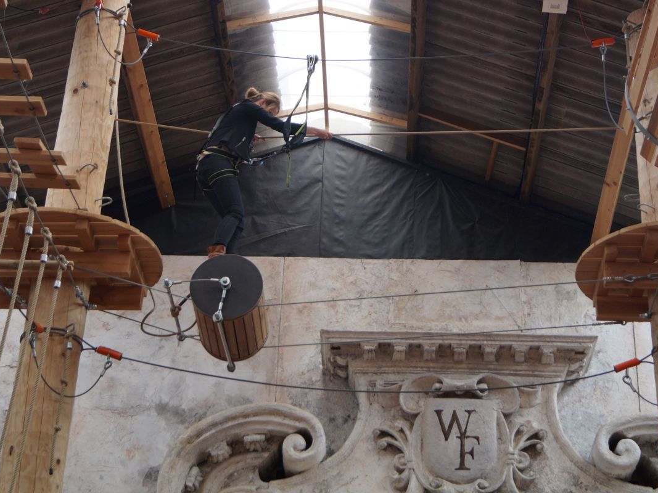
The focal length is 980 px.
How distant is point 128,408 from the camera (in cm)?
929

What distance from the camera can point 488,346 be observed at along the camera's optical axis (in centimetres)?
919

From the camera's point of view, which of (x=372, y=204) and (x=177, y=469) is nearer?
(x=177, y=469)

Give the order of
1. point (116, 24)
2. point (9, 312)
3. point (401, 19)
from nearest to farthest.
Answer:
point (9, 312) → point (116, 24) → point (401, 19)

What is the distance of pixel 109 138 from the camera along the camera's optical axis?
26.1 feet

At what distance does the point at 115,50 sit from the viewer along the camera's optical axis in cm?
838

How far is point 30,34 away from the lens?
9483 mm

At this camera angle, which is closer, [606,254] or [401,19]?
[606,254]

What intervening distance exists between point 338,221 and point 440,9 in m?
2.55

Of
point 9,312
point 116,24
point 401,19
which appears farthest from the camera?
point 401,19

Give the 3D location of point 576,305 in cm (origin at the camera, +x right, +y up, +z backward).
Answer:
(252, -60, -993)

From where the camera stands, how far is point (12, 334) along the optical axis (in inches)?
391

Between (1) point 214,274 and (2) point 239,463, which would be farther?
(2) point 239,463

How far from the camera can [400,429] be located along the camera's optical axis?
29.7 feet

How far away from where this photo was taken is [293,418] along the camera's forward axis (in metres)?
8.99

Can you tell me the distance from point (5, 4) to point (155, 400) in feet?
13.8

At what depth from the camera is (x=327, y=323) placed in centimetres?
992

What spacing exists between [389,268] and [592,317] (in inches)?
84.6

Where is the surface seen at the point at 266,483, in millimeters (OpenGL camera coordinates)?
(-552, -2105, -8750)

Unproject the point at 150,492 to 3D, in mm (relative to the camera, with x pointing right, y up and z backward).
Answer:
(-1585, -2179, -8766)

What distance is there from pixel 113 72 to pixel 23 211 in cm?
195

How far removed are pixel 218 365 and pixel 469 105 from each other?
13.1 ft

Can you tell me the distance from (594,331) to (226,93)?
4865 mm
